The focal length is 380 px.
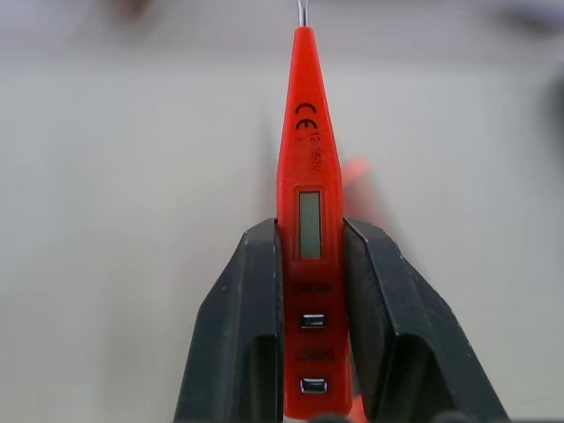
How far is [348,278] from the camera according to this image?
0.276ft

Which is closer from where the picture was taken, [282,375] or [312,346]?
[282,375]

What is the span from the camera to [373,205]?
0.540ft

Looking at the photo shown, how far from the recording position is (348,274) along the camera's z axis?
84 millimetres

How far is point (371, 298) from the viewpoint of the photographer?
0.068 metres

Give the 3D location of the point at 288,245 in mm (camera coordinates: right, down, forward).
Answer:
(1, 8, 87)

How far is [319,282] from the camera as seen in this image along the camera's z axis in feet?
0.279

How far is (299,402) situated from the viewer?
8.6cm

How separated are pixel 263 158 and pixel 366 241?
0.345 ft

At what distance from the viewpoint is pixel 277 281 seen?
0.070m

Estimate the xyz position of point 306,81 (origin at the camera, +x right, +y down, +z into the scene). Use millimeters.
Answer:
(6, -33, 95)

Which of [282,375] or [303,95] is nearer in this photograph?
[282,375]

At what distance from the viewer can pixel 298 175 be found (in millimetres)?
90

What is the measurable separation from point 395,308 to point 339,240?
0.090 feet

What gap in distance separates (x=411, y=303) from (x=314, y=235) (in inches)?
1.15

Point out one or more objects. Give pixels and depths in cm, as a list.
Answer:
- tester pen (308,229): 8.7 cm

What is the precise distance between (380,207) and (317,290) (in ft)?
0.294
